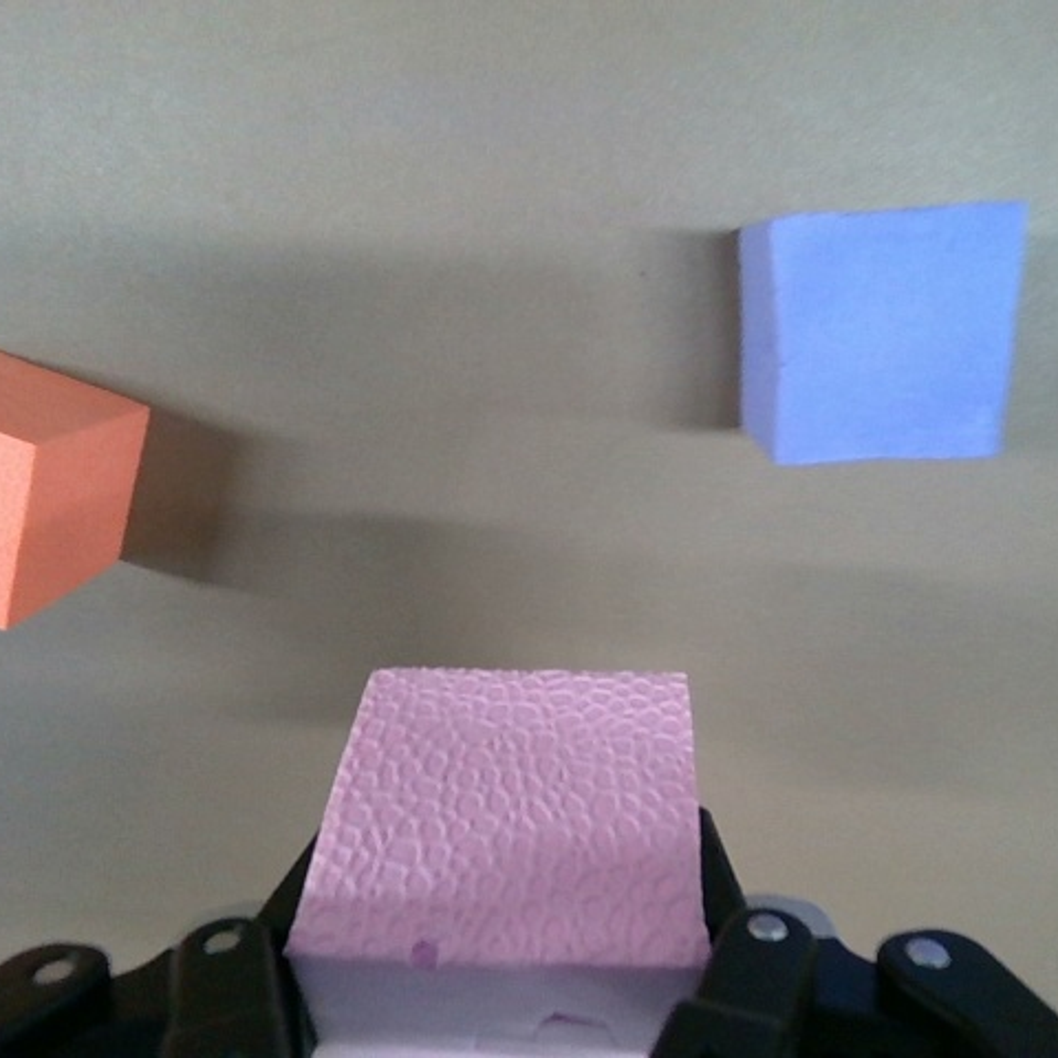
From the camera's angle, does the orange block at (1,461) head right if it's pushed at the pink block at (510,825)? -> yes
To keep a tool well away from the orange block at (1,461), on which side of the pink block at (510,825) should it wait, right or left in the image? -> right
